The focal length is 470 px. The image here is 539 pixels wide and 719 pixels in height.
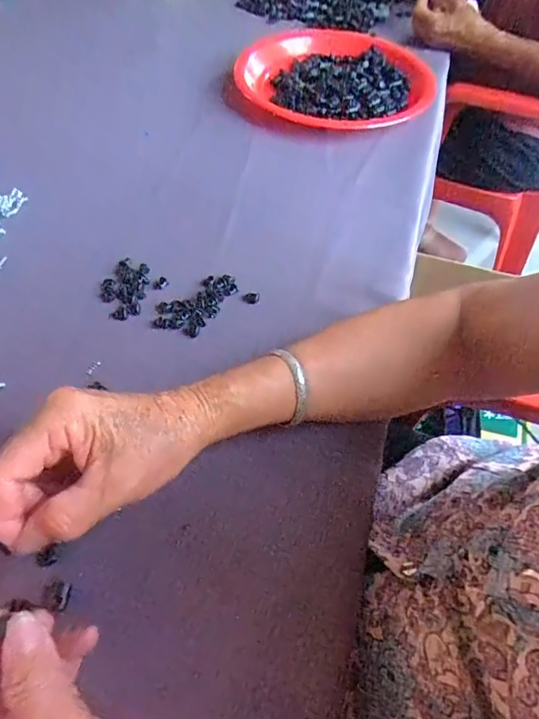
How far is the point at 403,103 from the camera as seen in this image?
0.597 m

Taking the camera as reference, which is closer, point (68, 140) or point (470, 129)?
point (68, 140)

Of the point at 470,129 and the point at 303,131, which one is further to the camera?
the point at 470,129

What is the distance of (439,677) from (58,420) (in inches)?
9.59

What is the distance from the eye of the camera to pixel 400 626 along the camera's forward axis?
0.283 metres

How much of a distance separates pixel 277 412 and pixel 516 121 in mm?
704

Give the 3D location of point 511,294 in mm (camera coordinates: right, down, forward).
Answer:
(167, -45, 321)

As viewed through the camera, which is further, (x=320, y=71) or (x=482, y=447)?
(x=320, y=71)

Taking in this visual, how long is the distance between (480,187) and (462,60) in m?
0.218

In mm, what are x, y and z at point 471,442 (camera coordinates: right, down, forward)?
(186, 76, 428)

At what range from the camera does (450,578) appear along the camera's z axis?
26.7cm

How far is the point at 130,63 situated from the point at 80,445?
586mm

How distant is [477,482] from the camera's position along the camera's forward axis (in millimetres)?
348

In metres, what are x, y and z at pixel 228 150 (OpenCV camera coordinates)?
(-0.049, -0.255, 0.567)

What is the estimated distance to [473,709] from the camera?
237mm

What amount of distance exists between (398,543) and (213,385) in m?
0.173

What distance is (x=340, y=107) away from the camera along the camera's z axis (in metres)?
0.583

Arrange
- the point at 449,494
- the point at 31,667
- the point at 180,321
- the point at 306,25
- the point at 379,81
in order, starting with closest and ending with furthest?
the point at 31,667 < the point at 449,494 < the point at 180,321 < the point at 379,81 < the point at 306,25

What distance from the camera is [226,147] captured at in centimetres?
56.7

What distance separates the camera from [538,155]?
0.784 m

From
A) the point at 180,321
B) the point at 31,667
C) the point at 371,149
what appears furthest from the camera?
the point at 371,149

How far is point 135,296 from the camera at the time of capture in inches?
16.24

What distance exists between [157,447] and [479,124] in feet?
2.511
